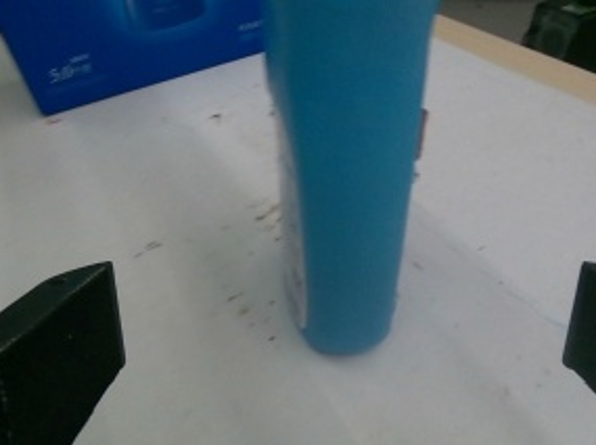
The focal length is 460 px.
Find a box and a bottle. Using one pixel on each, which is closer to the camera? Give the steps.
Box: at (93, 47), depth ≈ 35.9 cm
Bottle: at (346, 47), depth ≈ 11.2 cm
Comparison: 11.2 < 35.9
Closer: bottle
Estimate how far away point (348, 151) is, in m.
0.132
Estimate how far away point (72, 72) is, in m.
0.362
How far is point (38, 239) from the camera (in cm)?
27.0
